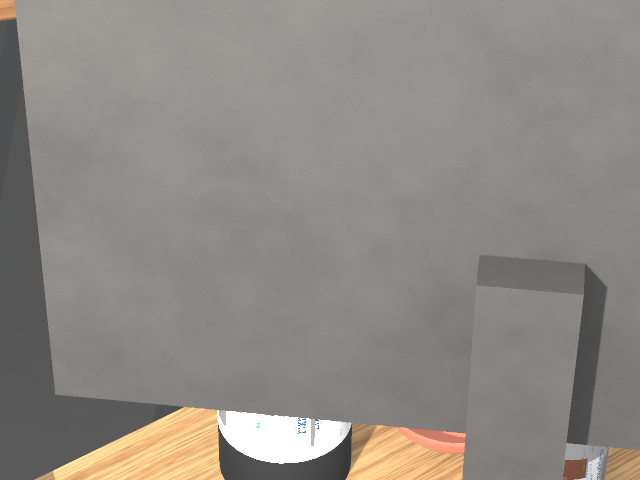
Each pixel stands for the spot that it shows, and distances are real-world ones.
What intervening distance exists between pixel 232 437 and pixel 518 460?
0.24 meters

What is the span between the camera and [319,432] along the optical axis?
1226mm

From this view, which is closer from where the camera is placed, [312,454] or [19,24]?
[19,24]

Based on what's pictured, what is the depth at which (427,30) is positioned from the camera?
0.94 m

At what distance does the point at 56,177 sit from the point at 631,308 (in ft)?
1.02

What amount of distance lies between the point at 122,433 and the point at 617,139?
1.30 meters

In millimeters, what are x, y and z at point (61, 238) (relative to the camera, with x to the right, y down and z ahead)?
(-140, -1, 1048)

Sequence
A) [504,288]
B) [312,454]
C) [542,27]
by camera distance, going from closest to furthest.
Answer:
[542,27] < [504,288] < [312,454]

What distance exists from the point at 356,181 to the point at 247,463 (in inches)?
12.07

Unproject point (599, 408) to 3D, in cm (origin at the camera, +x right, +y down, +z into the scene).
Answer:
(15.5, 9.3, 107.3)

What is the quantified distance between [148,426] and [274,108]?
40.2 centimetres

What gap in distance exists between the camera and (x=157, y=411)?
221.3 centimetres

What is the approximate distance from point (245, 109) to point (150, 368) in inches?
7.52

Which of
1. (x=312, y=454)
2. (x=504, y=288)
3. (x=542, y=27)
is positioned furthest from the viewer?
(x=312, y=454)

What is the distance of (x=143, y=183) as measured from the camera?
1018 millimetres

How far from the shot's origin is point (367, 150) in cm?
98.7

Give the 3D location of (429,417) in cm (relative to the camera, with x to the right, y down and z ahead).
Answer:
(6.2, 10.0, 109.3)

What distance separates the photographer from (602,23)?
0.92m

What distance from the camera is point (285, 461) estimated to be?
1233 mm

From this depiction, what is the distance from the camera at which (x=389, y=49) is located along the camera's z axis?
3.110ft

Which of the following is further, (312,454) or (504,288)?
(312,454)

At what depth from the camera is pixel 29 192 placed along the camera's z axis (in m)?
2.54

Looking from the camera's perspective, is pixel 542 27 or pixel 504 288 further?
pixel 504 288
